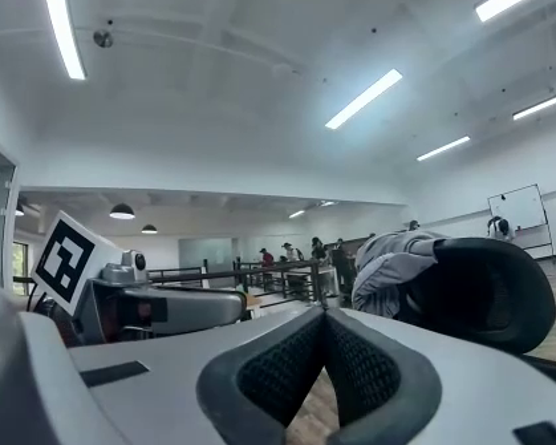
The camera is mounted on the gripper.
closer one (pixel (236, 229), pixel (285, 172)):
pixel (285, 172)
distance between pixel (429, 130) and pixel (356, 88) (m):
2.27
camera range to pixel (276, 213) (m):
6.30
